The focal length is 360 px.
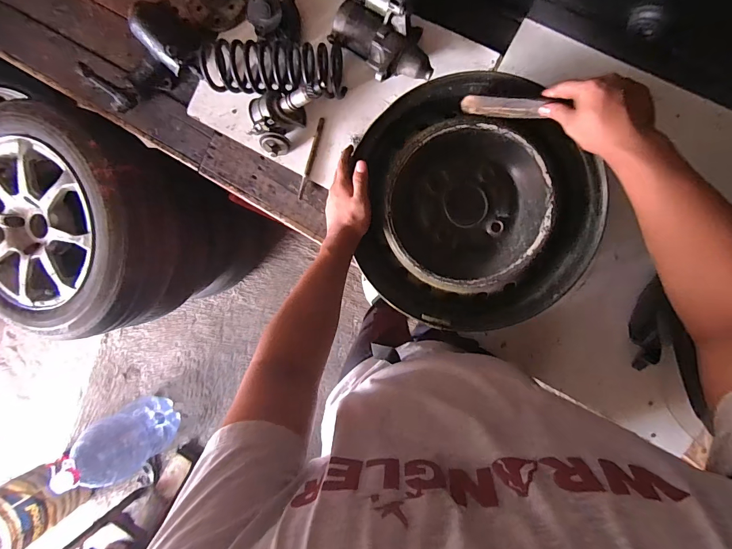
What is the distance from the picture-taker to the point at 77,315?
860mm

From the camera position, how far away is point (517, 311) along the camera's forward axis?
0.556 metres

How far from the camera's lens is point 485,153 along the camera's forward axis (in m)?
0.543

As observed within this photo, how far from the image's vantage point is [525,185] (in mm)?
537

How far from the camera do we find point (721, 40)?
56.9 cm

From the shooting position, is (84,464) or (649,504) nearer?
(649,504)

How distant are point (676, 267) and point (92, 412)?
2103 millimetres

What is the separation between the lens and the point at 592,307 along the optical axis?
668mm

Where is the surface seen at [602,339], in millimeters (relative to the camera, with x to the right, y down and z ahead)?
(441, 121, 668)

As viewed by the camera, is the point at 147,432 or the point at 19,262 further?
the point at 147,432

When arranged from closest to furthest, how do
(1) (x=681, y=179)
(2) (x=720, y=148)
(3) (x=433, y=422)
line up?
(3) (x=433, y=422), (1) (x=681, y=179), (2) (x=720, y=148)

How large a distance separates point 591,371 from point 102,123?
113.6cm

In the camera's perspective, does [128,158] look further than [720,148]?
Yes

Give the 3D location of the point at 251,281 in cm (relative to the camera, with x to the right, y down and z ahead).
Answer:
(-47.4, 2.7, 147.6)

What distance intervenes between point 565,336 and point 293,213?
1.929 ft

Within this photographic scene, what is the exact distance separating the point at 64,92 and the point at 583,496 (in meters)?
1.120

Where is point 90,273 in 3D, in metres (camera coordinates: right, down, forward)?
(-0.642, -0.003, 0.832)

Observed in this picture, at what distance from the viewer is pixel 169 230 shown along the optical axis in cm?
92.3

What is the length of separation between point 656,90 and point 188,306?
1.605 meters

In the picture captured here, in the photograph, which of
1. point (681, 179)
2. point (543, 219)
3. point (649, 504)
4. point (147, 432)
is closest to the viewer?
point (649, 504)

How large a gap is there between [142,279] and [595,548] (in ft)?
3.145

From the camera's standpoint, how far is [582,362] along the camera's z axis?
0.680m

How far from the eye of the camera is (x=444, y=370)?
1.311 feet
